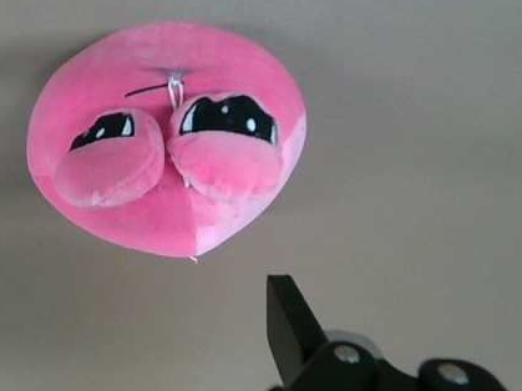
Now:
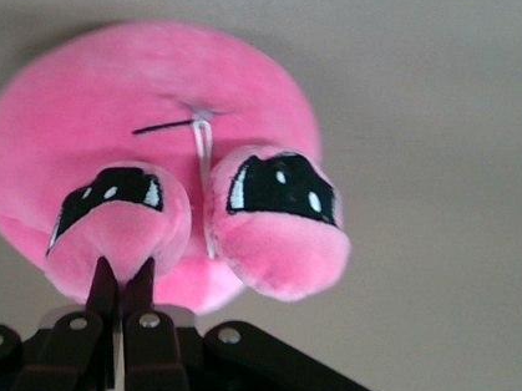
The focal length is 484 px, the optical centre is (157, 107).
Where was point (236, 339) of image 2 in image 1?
on the gripper
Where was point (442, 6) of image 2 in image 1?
out of view
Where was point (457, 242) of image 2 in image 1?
[453, 194]
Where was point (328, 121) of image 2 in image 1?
[311, 91]
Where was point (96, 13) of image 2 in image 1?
[97, 18]
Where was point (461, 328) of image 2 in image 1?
[472, 278]
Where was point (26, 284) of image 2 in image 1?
[64, 260]
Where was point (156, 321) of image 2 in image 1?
on the gripper
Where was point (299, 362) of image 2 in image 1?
on the gripper
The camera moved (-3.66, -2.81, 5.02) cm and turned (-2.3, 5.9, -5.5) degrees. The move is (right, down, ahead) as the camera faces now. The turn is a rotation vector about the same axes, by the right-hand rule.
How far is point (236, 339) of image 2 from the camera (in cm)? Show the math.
Match in image 1: it moves with the camera, so can't triangulate
Estimated depth ≈ 10.6 cm
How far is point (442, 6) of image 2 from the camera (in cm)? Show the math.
Match in image 1: out of view, so can't triangulate
Estimated depth ≈ 32.1 cm
